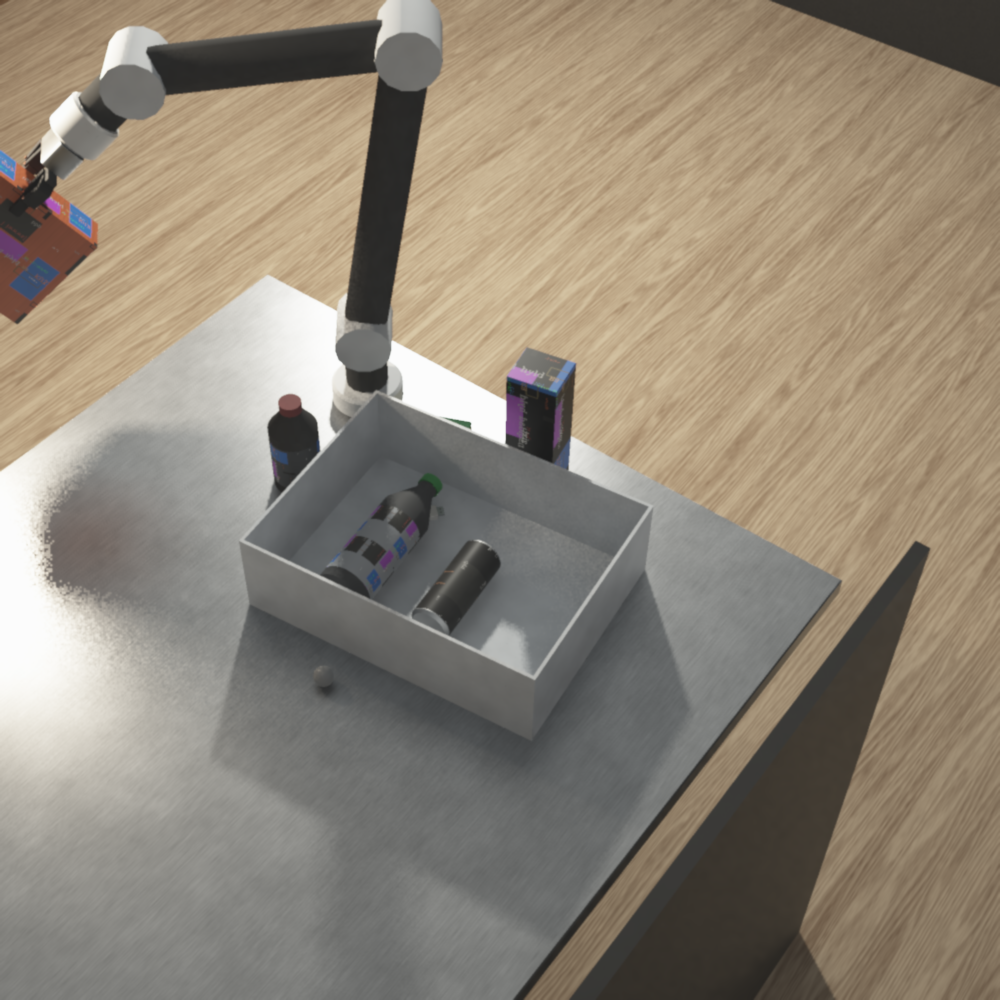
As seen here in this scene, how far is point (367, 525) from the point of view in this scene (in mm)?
1908

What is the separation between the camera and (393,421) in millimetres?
2013

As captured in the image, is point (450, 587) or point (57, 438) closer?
point (450, 587)

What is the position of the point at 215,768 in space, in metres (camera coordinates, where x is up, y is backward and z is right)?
(-0.305, -1.746, -0.323)

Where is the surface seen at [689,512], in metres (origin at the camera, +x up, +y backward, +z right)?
(-0.016, -2.021, 0.249)

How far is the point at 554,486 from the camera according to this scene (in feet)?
6.339

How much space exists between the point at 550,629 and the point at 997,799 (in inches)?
48.92

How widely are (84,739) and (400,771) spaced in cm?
36.8

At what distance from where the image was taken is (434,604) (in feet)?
6.034

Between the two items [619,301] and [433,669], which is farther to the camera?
[619,301]

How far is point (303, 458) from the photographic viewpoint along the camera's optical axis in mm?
1980

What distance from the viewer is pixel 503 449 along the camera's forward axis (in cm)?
193.5

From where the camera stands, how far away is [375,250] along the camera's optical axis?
1.933 metres

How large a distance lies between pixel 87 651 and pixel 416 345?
1.779 meters

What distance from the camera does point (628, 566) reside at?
1871mm

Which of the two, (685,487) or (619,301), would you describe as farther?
(619,301)

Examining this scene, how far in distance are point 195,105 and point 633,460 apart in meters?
1.722
